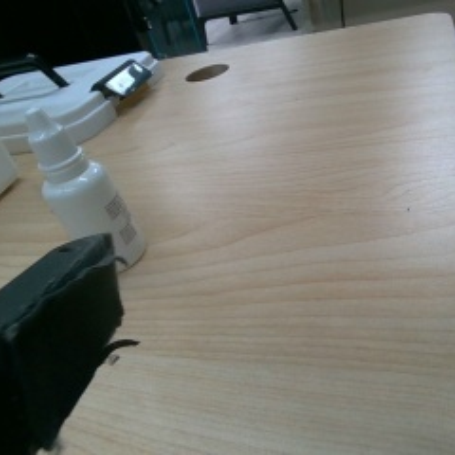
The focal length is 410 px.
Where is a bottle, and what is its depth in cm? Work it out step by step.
Location: (78, 190)
Endpoints: (28, 112), (128, 267)
Span in pixels = sqrt((128 - 28)^2 + (267 - 112)^2) = 184 px
Physical span ≈ 8.6 cm
Depth = focal length * physical span / span in pixels = 410 * 8.6 / 184 = 19.2 cm
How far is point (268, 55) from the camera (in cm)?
46.2
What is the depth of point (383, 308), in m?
0.16
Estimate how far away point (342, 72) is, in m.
0.37
